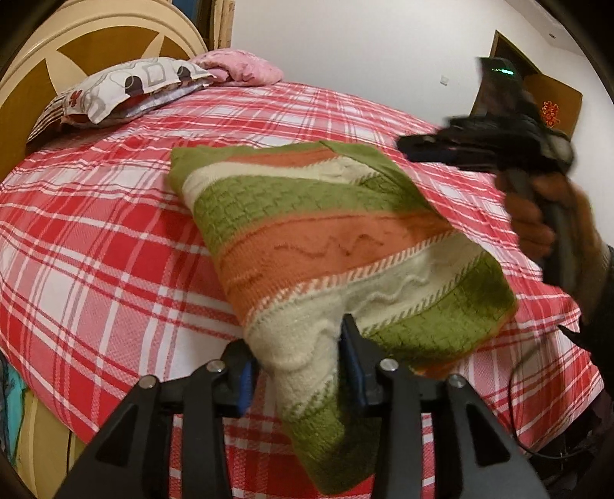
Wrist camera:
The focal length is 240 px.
Query: What's the z-distance of the striped knit garment located at <326, 246> from the camera? Answer in cm. A rough figure will do. Don't use digits.
Result: twelve centimetres
Query: How far does the pink cloth located at <242, 67> lie from the point of view of this shot? Answer in cm. A rough figure will do. Don't use digits.
Result: sixty-nine centimetres
Query: Give me the depth of the spot at <431, 87>. Answer in cm. A rough figure will do. Don't use digits.
Result: one hundred forty-seven centimetres
Query: depth from camera for the spot at <179, 347>
Answer in cm. A rough figure will do. Don't use digits.
Result: twelve centimetres
Query: 6 centimetres: is the spot at <302, 410> farther than that from the camera? Answer yes or no.
Result: yes
Query: depth from camera for the spot at <276, 230>
Answer in cm. A rough figure will do. Don't use digits.
Result: twelve centimetres
Query: please estimate depth for the spot at <262, 189>
Answer in cm. A rough figure will do. Don't use digits.
Result: fourteen centimetres
